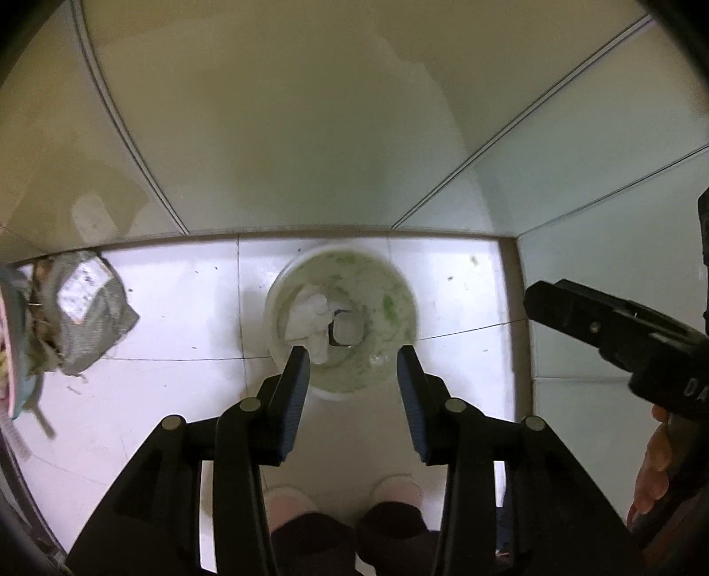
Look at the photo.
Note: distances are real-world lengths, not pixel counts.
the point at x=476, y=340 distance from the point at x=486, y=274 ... 0.150 m
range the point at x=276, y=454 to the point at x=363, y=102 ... 0.240 m
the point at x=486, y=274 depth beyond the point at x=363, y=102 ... 0.366 m
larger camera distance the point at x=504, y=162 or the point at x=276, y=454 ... the point at x=504, y=162
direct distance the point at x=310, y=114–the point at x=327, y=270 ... 0.211 m
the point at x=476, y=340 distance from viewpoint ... 0.519 m
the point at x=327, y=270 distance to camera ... 0.370 m
